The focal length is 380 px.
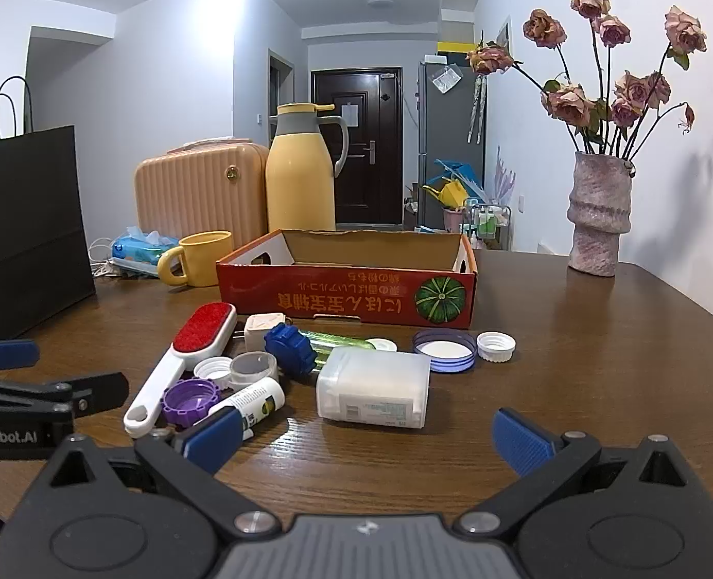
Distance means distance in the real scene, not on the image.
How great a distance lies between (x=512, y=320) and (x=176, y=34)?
11.335ft

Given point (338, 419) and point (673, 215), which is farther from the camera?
point (673, 215)

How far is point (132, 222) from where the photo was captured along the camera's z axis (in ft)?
10.054

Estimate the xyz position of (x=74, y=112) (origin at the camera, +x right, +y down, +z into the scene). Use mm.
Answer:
(-2833, -1844, 2765)

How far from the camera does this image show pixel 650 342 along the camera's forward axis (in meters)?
0.391

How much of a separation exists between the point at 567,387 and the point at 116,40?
13.552 feet

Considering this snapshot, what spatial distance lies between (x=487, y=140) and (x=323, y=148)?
2.505 metres

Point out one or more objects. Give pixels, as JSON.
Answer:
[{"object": "blue-rimmed lid", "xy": [444, 350]}, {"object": "green tube", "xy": [340, 342]}, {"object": "clear case", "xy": [374, 394]}]

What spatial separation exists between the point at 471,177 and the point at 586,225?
2204 mm

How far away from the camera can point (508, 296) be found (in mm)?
540

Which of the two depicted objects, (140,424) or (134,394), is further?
(134,394)

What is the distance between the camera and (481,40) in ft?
8.919

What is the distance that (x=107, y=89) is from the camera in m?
2.666

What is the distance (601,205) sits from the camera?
59.5 centimetres

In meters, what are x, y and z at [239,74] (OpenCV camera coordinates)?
(-0.959, -1.765, 2.670)

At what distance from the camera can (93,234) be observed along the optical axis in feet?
10.387

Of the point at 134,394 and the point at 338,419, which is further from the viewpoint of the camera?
the point at 134,394

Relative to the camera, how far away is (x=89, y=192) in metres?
3.028
